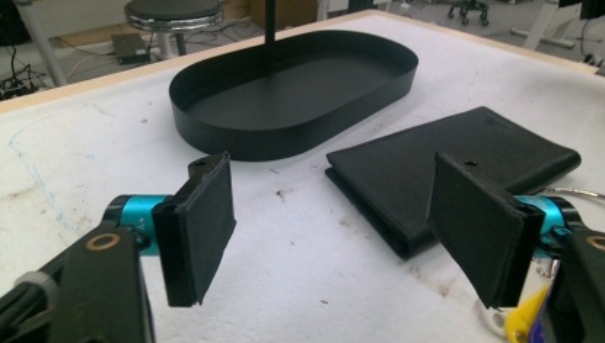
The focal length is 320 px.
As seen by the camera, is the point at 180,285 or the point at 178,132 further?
the point at 178,132

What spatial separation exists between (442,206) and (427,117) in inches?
9.53

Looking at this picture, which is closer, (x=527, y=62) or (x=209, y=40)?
(x=527, y=62)

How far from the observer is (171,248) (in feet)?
0.24

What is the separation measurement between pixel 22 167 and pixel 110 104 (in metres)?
0.10

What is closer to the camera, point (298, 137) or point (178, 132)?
point (298, 137)

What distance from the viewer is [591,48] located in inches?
98.76

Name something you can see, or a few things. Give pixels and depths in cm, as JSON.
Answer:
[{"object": "wallet", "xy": [411, 172], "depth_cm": 22.9}]

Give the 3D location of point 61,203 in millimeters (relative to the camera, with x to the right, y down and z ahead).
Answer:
(-162, 22, 212)

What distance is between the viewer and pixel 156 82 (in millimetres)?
353

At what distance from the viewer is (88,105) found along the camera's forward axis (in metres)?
0.31

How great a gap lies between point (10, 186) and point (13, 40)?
2.45m

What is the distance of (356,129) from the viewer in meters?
0.30

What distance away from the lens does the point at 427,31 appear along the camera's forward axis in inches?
22.25

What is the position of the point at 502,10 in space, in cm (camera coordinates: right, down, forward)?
(212.1, -170.5, 332.1)

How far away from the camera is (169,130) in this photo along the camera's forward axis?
0.28 meters

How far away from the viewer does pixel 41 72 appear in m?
1.60

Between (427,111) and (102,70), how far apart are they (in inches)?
78.89
